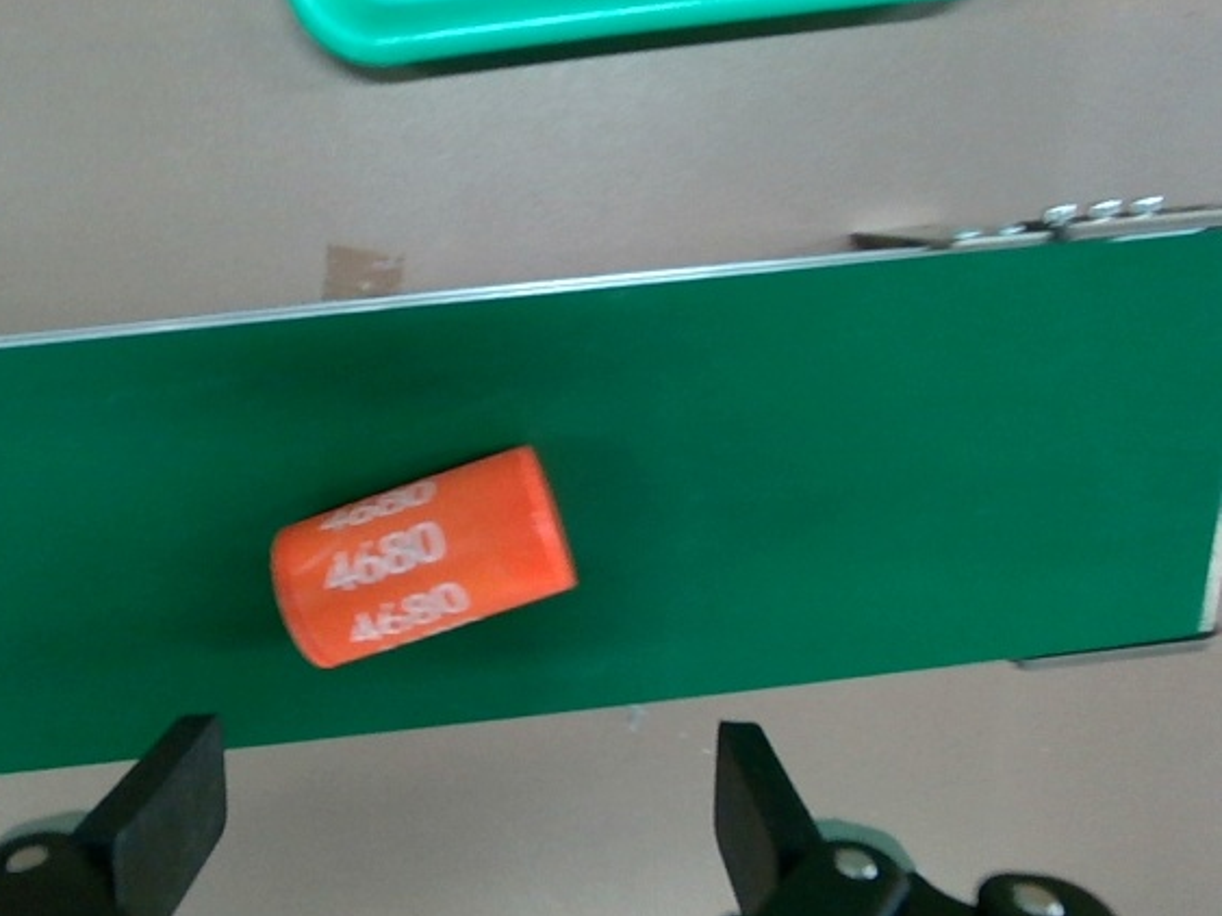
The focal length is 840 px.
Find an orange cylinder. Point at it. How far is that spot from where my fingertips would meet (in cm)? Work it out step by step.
Where the fingertips would meet: pixel (477, 743), depth ≈ 16.4 cm
Orange cylinder: pixel (424, 558), depth ≈ 24.0 cm
Forward = object depth - fingertip depth = 24.0 - 16.4 = 7.6 cm
Right of the fingertips ≈ -2.0 cm
Down from the fingertips ≈ -2.5 cm
Distance = √(forward² + right² + down²) = √(7.6² + (-2.0)² + (-2.5)²) = 8.2 cm
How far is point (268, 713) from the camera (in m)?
0.29
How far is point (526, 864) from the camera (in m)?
0.40
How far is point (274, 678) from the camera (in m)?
0.28
